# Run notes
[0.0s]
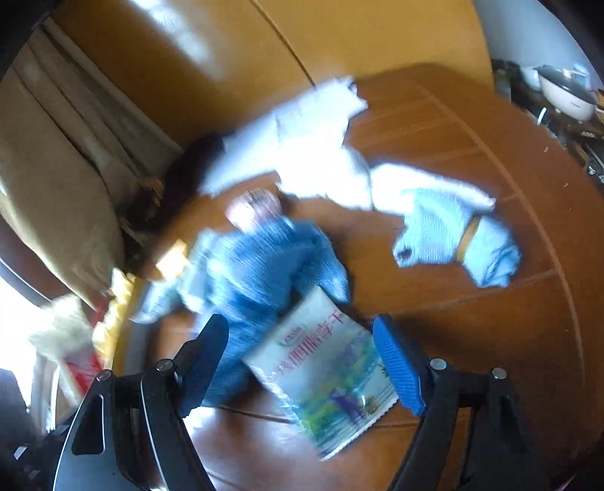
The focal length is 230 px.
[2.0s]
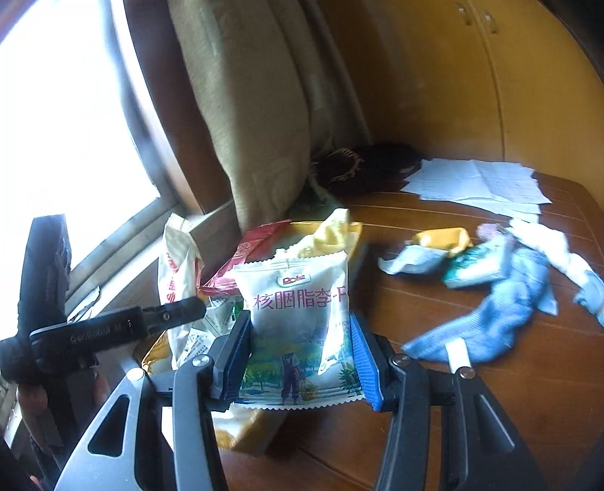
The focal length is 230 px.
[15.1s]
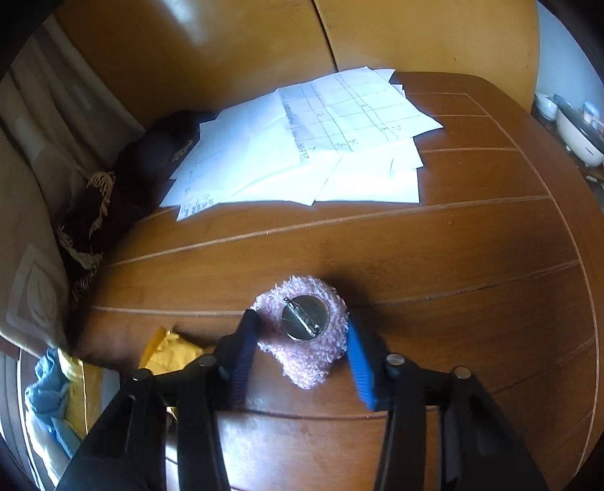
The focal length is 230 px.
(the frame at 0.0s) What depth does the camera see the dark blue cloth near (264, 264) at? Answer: 13.3cm.
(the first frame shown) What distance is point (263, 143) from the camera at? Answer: 36.0cm.
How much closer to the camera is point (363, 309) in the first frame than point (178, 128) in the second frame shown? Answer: 18.3cm.
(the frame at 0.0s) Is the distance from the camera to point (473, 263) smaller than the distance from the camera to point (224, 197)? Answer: Yes.
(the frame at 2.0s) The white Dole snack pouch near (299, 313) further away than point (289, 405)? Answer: Yes.
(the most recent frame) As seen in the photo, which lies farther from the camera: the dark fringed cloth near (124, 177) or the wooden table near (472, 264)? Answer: The dark fringed cloth.
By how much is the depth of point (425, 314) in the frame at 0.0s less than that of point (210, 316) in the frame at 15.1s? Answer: 4.1cm.
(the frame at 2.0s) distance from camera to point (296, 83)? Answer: 37.6cm.
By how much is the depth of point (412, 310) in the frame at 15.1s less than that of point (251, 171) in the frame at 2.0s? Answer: 23.4cm.
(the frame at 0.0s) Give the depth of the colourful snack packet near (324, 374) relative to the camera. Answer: 11.0cm.
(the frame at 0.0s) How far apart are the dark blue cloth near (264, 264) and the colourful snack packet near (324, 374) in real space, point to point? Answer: 7.0cm.
